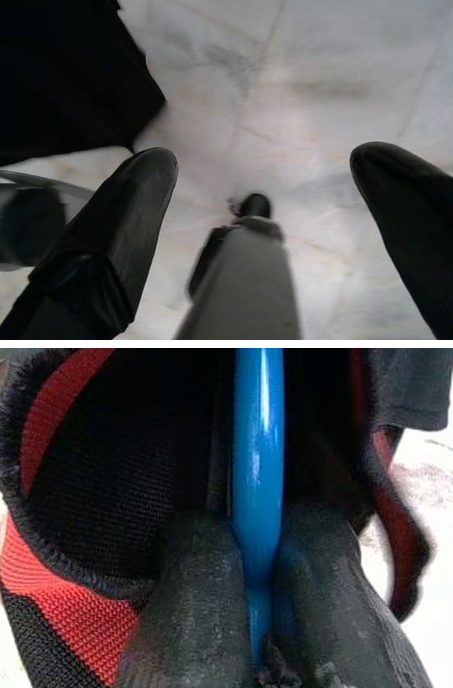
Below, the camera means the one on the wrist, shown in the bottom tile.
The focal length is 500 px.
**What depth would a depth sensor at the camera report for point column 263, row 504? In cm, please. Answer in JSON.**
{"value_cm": 8.1}

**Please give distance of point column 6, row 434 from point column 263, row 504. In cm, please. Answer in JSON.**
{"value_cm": 4.0}

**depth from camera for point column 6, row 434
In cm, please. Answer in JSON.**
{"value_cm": 6.4}

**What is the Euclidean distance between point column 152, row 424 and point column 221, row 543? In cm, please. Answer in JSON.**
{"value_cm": 3.6}

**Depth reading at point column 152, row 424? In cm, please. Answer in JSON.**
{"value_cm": 10.2}

